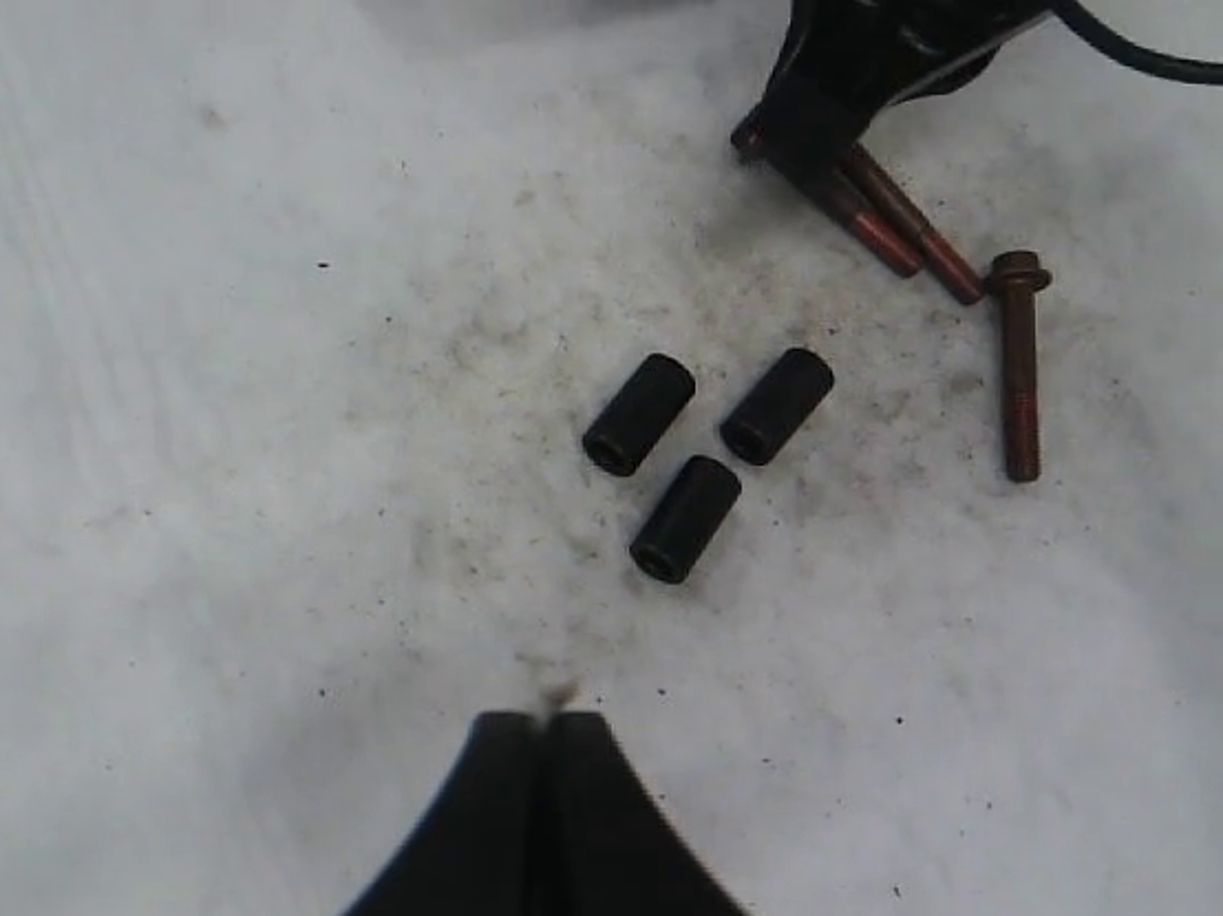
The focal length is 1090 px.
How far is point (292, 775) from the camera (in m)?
0.27
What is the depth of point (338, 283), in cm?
30.8
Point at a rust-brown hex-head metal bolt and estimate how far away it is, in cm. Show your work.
Pixel: (1018, 277)
Endpoints: (1007, 475), (1020, 250)
Size in the image = √((1020 − 1007)² + (475 − 250)²) = 225 px
Physical size ≈ 7.2 cm
Depth = focal length × physical size / size in the image = 1090 × 7.2 / 225 = 34.9 cm
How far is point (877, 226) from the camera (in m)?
0.34
